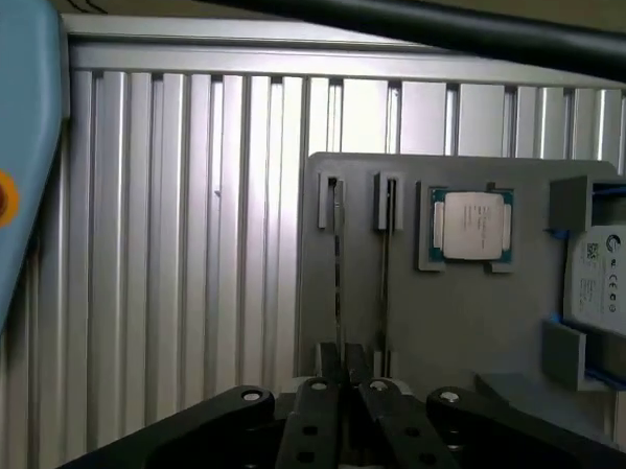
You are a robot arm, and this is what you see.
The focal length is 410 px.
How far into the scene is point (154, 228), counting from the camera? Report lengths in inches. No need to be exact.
Approximately 11 inches

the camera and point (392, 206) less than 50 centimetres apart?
Yes

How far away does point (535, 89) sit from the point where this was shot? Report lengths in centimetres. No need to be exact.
Approximately 28 centimetres

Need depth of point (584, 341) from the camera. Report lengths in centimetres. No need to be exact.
Approximately 24 centimetres

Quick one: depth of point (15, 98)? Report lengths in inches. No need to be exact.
Approximately 9 inches

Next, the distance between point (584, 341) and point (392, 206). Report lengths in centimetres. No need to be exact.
Approximately 14 centimetres

